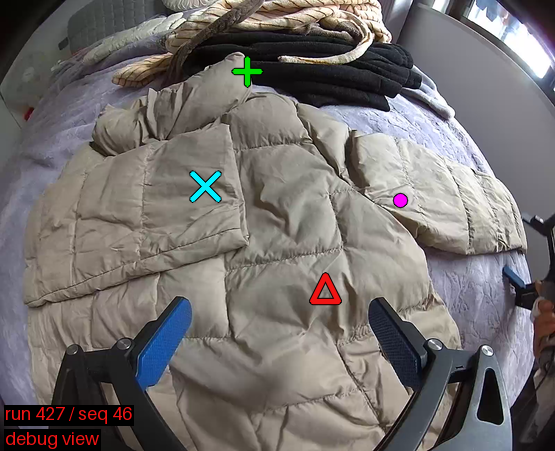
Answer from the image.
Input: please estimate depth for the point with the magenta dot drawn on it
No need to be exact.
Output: 19 cm
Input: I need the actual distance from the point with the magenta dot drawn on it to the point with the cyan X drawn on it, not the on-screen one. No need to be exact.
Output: 19 cm
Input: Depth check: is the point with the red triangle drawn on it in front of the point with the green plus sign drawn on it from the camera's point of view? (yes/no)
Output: Yes
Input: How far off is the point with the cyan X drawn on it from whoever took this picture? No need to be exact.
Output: 18 cm
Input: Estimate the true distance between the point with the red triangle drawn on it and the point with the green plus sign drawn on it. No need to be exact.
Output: 26 cm
